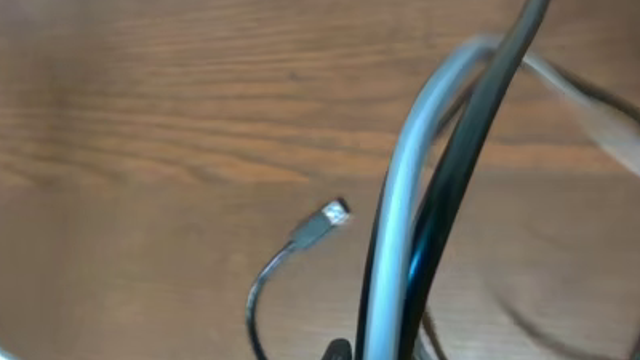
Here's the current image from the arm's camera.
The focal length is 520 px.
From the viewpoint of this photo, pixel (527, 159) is 29.2 centimetres away.
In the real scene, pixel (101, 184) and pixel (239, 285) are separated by 15.5 centimetres, point to point.
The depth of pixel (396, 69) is 33.5 centimetres.
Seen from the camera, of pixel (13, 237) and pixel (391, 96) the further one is pixel (13, 237).
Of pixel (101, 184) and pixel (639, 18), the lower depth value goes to pixel (639, 18).
